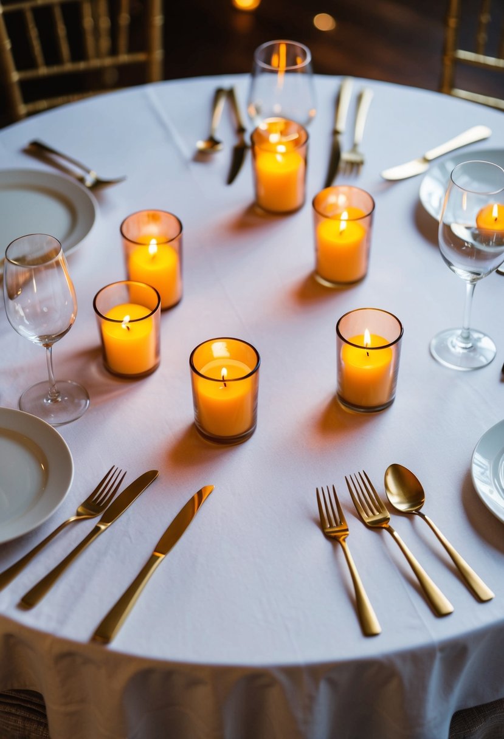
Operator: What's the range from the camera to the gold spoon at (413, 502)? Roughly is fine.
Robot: Maybe 1147 mm.
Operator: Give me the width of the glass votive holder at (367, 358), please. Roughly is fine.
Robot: About 63 mm across.
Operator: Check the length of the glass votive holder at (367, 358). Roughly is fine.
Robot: close to 107 mm
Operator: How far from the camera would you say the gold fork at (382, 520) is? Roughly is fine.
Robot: Around 1131 mm.
